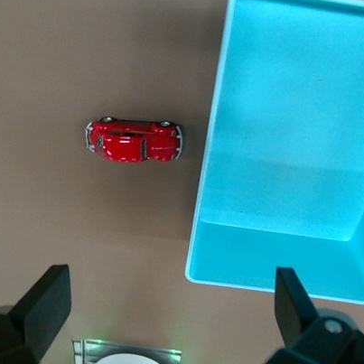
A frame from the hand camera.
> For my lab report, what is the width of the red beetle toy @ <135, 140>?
0.049 metres
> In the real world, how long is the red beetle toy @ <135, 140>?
0.116 metres
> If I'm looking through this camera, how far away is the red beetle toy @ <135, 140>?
0.398 metres
